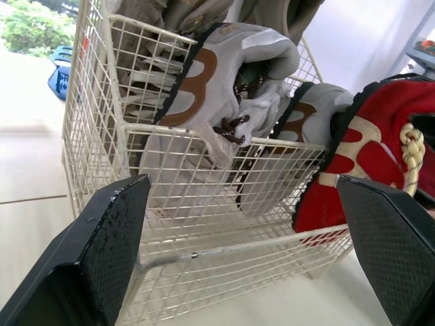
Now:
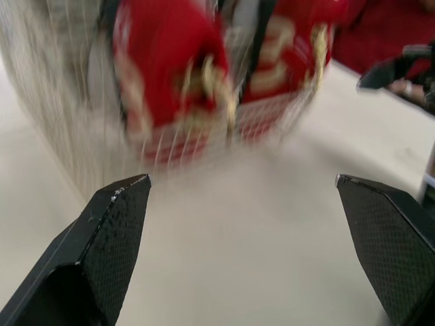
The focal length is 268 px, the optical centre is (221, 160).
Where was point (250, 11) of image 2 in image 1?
[312, 133]
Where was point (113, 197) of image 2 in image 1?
on the gripper
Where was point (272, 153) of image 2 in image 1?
[311, 285]
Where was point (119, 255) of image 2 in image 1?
on the gripper
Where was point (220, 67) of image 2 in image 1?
moved
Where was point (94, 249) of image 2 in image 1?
on the gripper
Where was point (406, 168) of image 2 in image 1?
out of view
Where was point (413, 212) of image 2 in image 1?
on the gripper
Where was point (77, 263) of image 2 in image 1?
on the gripper
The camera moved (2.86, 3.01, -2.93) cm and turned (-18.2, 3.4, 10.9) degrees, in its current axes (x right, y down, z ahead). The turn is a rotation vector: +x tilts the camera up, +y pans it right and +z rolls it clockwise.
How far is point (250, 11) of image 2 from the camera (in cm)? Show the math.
Same point in image 1: (312, 133)
Lens distortion: small
With the camera's turn undone = (312, 133) rotated by (18.2, -3.4, -10.9) degrees = (287, 25)
Parallax in x = 287 − 250 = 37 px
Pixels from centre = 287 − 221 = 66 px
Depth = (focal length × move right − pixels from centre × move ahead) ÷ parallax = (268 × 2.86 − 66 × (-2.93)) ÷ 37 = (766.48 − (-193.38)) ÷ 37 = 959.86 ÷ 37 = 25.9 cm
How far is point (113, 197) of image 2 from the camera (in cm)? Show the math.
Same point in image 1: it moves with the camera, so can't triangulate
Depth ≈ 7.0 cm
